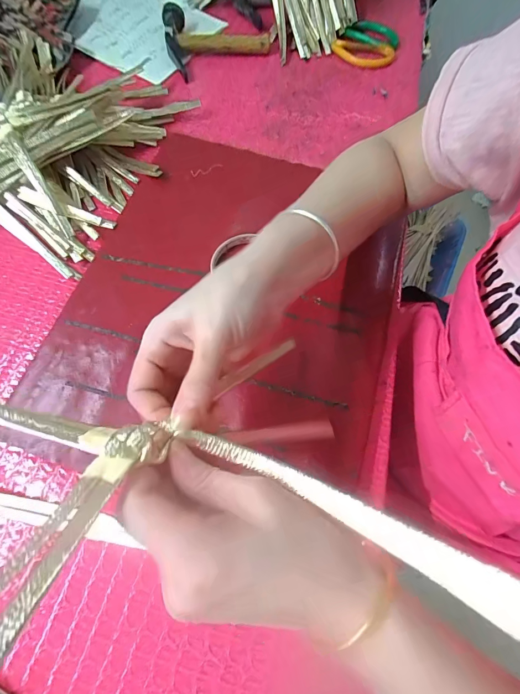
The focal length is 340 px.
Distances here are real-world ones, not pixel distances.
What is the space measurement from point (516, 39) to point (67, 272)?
1.328 ft

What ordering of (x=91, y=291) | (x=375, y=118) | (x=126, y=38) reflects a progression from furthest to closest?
1. (x=126, y=38)
2. (x=375, y=118)
3. (x=91, y=291)

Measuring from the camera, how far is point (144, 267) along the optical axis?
347 millimetres

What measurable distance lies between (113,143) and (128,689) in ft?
1.79

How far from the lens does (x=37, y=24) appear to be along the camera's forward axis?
0.50m

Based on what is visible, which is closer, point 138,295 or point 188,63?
point 138,295

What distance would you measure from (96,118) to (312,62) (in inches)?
13.57

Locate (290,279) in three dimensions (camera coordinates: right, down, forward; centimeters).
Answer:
(1.9, -4.3, 21.3)

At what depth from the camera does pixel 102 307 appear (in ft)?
1.07

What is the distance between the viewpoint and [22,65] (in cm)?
45.3

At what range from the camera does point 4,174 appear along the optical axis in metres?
0.36

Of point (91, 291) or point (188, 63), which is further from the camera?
point (188, 63)

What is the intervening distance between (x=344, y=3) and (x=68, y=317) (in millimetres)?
619

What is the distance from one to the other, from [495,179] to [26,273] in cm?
44.3

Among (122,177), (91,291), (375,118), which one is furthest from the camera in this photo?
(375,118)

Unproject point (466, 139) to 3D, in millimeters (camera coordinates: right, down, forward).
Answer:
(139, -141, 227)

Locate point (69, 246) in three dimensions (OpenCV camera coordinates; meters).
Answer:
(-0.207, -0.109, 0.365)

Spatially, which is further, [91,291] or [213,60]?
[213,60]

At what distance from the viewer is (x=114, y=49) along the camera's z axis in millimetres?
527

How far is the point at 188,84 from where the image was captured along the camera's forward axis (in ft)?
1.60

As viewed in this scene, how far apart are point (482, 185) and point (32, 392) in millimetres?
401

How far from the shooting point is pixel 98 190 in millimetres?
396

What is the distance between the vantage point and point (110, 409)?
0.953 feet
